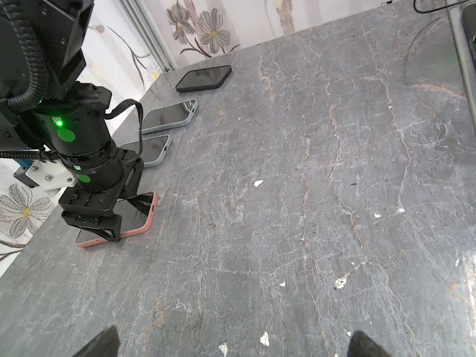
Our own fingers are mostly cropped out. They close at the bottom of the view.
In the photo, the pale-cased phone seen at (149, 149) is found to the left of the gripper.
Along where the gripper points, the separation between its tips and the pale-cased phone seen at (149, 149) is 41.3 cm.
